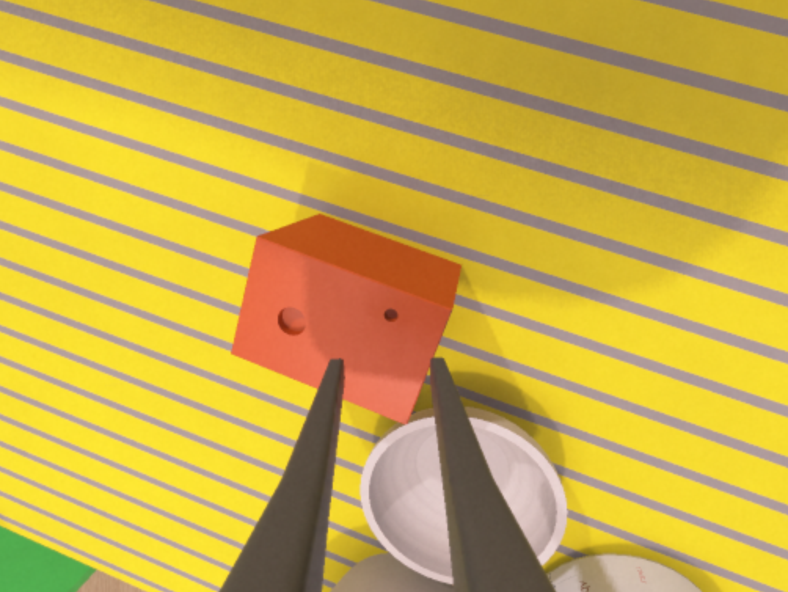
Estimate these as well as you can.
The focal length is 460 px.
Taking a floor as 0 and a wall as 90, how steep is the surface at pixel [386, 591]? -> 77 deg.
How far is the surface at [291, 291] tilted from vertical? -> 90 deg.
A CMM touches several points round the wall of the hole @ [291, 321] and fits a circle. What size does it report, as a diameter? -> 10 millimetres.
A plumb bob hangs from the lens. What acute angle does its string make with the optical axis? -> 20 deg.
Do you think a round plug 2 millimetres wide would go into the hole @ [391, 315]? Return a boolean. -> True
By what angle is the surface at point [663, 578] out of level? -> 90 deg.
